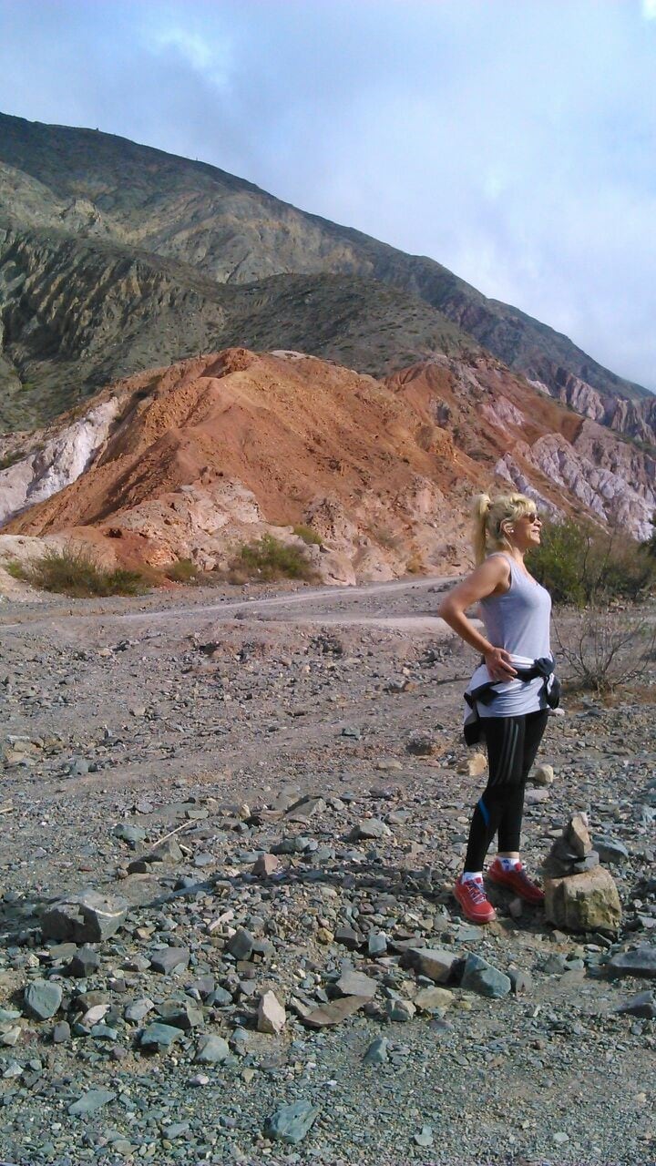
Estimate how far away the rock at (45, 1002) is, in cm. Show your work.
Endpoints: (42, 979), (42, 1020)
Real size ≈ 14.5 cm
Size in pixels = 1020 - 979 = 41 px
Focal length ≈ 960 px
Distance from the camera = focal length * real size / size in pixels = 960 * 14.5 / 41 = 339.5 cm
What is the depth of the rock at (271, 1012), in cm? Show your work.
Endpoints: (271, 990), (271, 1034)
Real size ≈ 14.8 cm
Size in pixels = 1034 - 990 = 44 px
Distance from the camera = focal length * real size / size in pixels = 960 * 14.8 / 44 = 322.9 cm
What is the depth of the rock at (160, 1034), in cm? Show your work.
Endpoints: (138, 1036), (181, 1036)
Real size ≈ 14.3 cm
Size in pixels = 181 - 138 = 43 px
Distance from the camera = focal length * real size / size in pixels = 960 * 14.3 / 43 = 319.3 cm
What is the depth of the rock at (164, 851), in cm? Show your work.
Endpoints: (146, 855), (183, 855)
Real size ≈ 19.4 cm
Size in pixels = 183 - 146 = 37 px
Distance from the camera = focal length * real size / size in pixels = 960 * 19.4 / 37 = 503.4 cm
